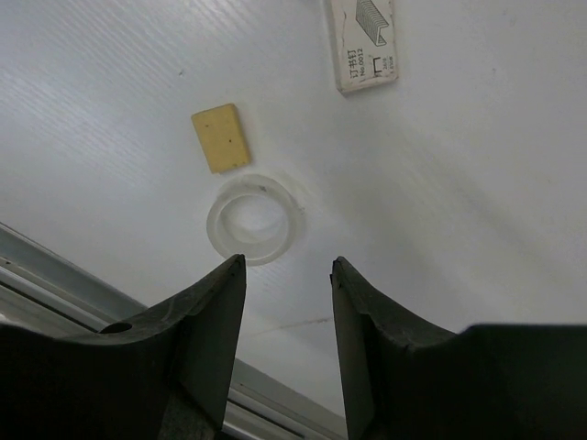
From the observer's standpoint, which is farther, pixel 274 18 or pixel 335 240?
pixel 335 240

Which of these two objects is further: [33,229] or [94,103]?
[33,229]

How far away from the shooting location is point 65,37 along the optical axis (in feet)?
0.577

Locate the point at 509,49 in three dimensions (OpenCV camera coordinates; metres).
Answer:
(0.114, -0.092, 0.195)

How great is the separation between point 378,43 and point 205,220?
0.137 meters

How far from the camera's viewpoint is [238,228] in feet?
0.727

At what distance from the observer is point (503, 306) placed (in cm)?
26.4

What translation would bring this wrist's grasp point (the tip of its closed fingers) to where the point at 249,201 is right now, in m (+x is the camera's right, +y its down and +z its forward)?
(-0.025, -0.029, 0.066)

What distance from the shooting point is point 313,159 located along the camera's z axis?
21.0cm

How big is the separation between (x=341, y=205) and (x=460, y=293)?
0.114 metres

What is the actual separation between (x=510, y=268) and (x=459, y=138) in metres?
0.106

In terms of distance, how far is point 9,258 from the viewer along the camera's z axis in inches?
8.81

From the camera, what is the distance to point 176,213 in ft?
0.709

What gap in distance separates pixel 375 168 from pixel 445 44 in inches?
2.96

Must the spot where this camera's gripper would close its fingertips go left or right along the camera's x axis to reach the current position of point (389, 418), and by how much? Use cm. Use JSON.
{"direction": "right", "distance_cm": 2.1}

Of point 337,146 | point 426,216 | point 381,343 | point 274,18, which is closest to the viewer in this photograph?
point 381,343

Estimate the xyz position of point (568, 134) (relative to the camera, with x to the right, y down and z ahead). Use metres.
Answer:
(0.162, -0.050, 0.216)

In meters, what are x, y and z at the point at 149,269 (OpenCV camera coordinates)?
(-0.097, 0.033, 0.229)

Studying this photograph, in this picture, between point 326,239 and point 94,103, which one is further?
point 326,239

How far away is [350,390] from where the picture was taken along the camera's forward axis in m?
0.090

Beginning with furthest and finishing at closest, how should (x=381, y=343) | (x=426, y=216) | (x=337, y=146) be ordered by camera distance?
(x=426, y=216) > (x=337, y=146) > (x=381, y=343)

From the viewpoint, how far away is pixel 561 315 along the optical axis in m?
0.272

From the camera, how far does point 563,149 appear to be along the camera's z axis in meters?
0.220

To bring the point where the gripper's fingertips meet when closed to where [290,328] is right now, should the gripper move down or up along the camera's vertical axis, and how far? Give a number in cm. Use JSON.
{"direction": "down", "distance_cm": 6.0}

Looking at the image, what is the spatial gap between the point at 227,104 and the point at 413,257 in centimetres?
15.2

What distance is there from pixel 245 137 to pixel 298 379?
7.40 inches

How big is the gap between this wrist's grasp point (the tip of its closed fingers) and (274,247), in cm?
8.1
